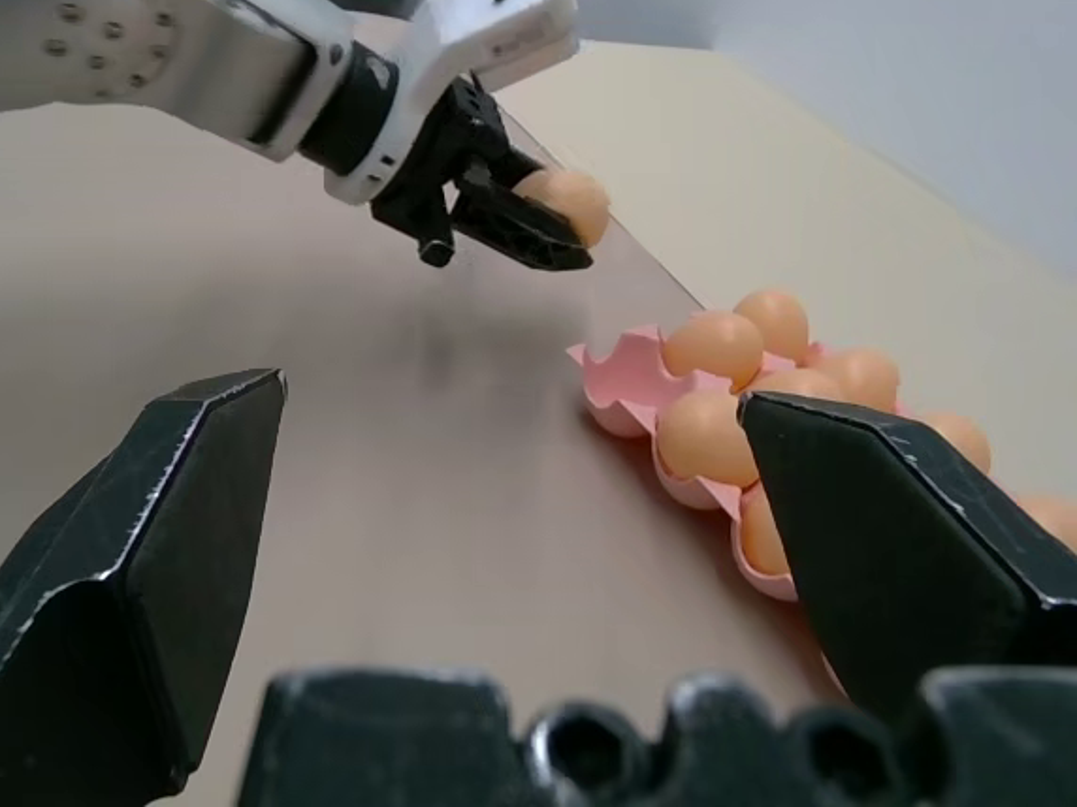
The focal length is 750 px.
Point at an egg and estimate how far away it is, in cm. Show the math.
Location: (697, 435)
Edge pixels: (688, 393), (712, 478)
Apparent size = sqrt((712 - 688)^2 + (478 - 393)^2) = 88 px
Real size ≈ 3.3 cm
Depth = focal length * real size / apparent size = 750 * 3.3 / 88 = 28.1 cm
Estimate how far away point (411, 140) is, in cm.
28.4
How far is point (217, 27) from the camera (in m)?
0.241
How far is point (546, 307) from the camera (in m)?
0.393
